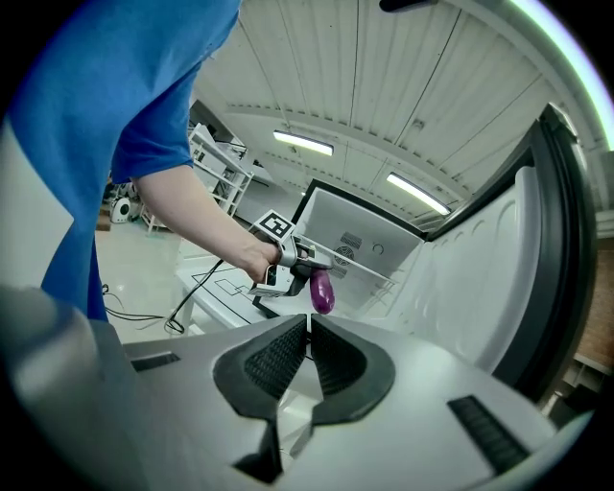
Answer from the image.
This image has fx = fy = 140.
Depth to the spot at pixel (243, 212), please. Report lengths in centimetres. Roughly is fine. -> 511 cm or so.
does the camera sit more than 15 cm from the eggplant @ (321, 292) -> yes
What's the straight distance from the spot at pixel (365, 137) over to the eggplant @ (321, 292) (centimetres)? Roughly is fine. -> Approximately 238 cm.
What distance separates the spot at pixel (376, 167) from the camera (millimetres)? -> 2415 mm.
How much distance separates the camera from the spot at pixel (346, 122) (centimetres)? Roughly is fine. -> Approximately 174 cm.
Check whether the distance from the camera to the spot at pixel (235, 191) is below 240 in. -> yes
